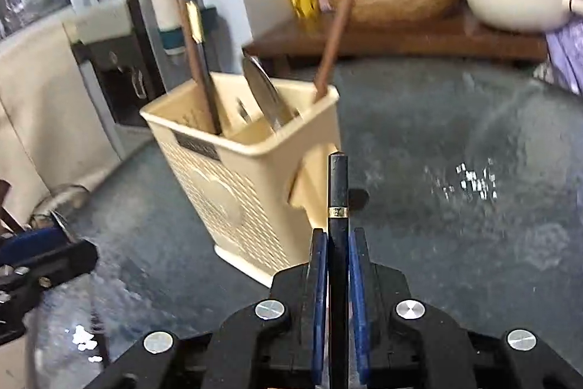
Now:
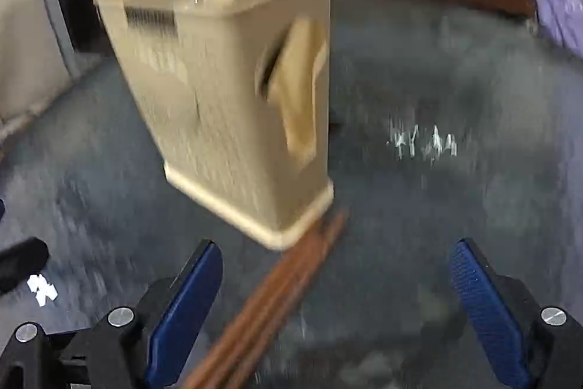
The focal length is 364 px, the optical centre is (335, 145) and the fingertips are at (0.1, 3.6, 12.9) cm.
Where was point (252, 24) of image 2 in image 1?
[278, 155]
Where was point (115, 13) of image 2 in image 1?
[164, 130]
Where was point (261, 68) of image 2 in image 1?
[287, 182]
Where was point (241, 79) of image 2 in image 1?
[273, 195]
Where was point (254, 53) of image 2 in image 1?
[281, 177]
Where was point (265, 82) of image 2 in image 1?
[291, 190]
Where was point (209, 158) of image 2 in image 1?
[254, 244]
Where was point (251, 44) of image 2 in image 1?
[279, 169]
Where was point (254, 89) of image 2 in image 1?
[284, 199]
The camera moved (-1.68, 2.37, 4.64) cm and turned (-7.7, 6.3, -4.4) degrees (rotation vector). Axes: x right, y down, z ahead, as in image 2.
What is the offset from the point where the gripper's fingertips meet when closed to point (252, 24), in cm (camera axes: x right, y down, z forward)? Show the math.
Match in image 1: (278, 155)
Lens distortion: too large to triangulate
Depth by eye ≈ 12.8 cm
Right of the camera ≈ -3.1 cm
Down from the camera ≈ -4.5 cm
From the fingertips = (right, down, depth) − fingertips = (-3.1, -4.5, 12.8) − (0.1, 3.6, 12.9) = (-3.2, -8.1, -0.1) cm
Would closing now pinch that exact spot? no
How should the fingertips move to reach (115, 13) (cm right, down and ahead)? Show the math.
Match in image 1: (164, 130)
Lens distortion: too large to triangulate
Depth by eye ≈ 16.8 cm
Right of the camera ≈ -12.4 cm
Down from the camera ≈ -7.4 cm
From the fingertips = (right, down, depth) − fingertips = (-12.4, -7.4, 16.8) − (0.1, 3.6, 12.9) = (-12.5, -11.0, 3.9) cm
Would closing now pinch that exact spot? no
